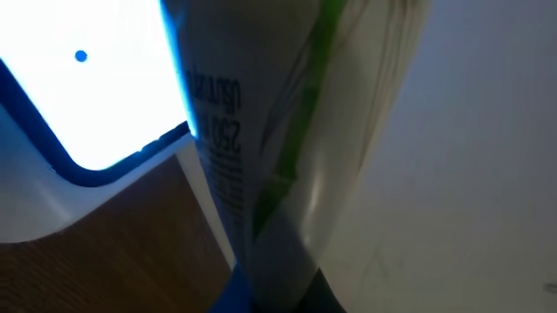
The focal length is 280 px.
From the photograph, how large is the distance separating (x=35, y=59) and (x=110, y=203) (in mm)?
138

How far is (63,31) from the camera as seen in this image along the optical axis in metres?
0.093

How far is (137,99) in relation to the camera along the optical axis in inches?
4.78

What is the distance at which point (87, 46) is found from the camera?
0.330 feet

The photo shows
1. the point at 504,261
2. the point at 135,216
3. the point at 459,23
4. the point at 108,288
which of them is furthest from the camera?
the point at 504,261

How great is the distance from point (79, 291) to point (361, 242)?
242mm

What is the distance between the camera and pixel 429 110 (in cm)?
18.4

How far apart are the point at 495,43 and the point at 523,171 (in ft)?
0.327

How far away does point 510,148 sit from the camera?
0.187 meters

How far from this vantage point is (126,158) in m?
0.118

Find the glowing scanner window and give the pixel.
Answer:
[88, 87]

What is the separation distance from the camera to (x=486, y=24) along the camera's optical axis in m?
0.147

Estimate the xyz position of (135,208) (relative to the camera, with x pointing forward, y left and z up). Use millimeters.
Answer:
(225, 113, -42)

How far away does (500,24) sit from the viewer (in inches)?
5.75

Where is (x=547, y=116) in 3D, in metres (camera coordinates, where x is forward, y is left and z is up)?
(0.169, -0.164, 0.023)

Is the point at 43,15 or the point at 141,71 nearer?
the point at 43,15

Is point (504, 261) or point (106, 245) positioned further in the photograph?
point (504, 261)

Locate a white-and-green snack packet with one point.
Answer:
[262,130]

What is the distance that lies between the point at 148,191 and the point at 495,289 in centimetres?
34.9
